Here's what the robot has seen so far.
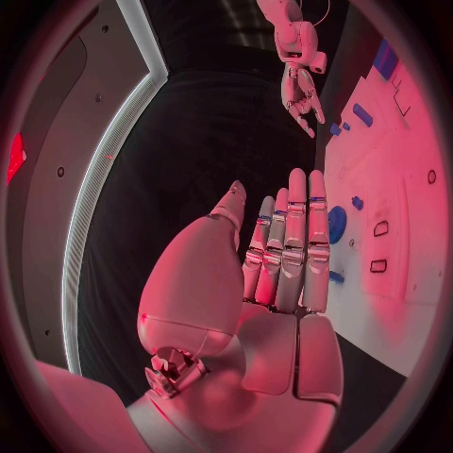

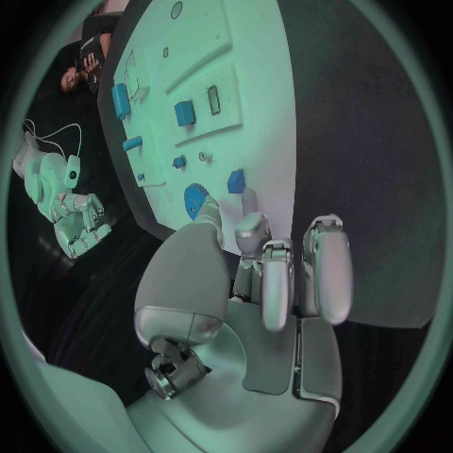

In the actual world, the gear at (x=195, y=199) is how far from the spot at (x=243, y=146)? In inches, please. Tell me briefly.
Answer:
approx 3.8 inches
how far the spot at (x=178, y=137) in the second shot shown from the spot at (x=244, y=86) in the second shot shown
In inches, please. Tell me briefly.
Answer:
Around 4.2 inches.
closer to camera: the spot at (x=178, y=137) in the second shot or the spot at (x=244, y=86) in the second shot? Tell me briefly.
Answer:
Looks like the spot at (x=244, y=86) in the second shot.
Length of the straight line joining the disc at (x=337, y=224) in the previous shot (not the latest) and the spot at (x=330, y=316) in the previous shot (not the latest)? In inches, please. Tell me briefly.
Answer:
Around 5.0 inches.
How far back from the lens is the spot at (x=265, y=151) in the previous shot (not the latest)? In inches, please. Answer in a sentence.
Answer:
The depth is 24.0 inches.
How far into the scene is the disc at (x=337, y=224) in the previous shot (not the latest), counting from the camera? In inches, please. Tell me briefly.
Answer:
7.1 inches from the camera.
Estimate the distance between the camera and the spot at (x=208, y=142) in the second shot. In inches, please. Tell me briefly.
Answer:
5.7 inches or so.
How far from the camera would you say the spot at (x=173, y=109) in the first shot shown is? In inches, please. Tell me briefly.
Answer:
31.8 inches.
